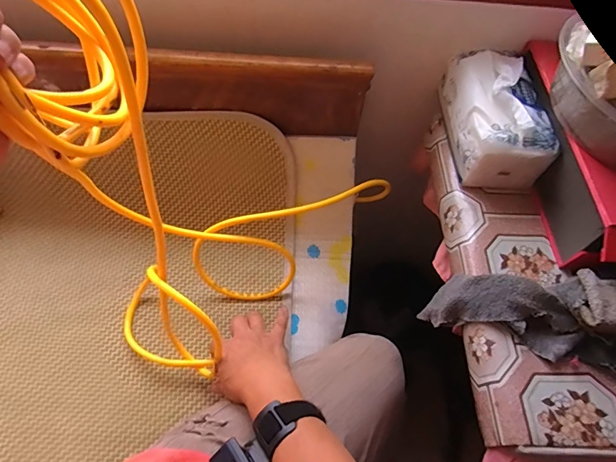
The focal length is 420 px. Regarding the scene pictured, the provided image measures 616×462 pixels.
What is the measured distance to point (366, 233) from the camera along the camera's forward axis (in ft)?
3.198

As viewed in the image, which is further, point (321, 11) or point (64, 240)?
point (64, 240)

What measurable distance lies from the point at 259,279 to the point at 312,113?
0.243 meters

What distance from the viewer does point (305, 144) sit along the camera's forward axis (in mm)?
585

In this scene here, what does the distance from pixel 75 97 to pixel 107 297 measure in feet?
1.194

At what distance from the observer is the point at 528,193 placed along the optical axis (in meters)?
0.503

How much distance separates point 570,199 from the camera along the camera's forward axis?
445mm

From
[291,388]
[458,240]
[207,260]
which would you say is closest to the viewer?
[291,388]

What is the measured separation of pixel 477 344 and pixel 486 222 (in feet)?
0.465

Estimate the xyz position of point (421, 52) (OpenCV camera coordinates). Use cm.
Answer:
(14.8, -23.4, 55.0)

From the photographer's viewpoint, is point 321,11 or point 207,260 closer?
point 321,11

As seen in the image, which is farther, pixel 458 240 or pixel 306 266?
pixel 306 266

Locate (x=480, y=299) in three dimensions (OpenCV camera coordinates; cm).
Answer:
(17.5, 6.9, 42.3)

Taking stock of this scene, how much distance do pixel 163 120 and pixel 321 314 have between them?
0.337 meters

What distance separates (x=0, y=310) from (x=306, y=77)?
19.71 inches

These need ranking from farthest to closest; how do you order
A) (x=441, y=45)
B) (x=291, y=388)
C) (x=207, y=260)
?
(x=207, y=260)
(x=441, y=45)
(x=291, y=388)

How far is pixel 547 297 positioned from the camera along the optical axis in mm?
402

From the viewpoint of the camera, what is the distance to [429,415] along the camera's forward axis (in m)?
1.003

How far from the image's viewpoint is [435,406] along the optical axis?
1002 millimetres

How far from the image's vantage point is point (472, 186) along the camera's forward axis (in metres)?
0.501

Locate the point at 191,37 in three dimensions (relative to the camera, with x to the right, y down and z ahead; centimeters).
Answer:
(-14.9, -24.8, 53.9)

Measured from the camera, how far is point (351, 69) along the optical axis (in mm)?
502

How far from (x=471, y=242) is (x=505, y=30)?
0.269m
